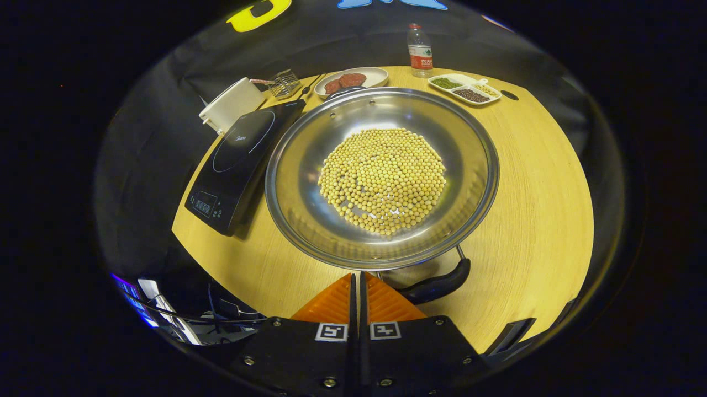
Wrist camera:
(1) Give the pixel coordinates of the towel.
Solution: I don't see any towel in this image.
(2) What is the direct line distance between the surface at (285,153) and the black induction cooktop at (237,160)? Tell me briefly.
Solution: Roughly 5.9 inches.
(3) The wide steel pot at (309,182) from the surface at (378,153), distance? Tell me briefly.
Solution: They're about 4.1 inches apart.
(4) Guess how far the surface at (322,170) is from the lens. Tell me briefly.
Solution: Somewhere near 9.7 inches.
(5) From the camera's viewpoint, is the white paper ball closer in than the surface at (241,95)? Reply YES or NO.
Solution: I can't tell, because I don't see any white paper ball.
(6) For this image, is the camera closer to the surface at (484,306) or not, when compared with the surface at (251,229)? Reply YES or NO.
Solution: YES
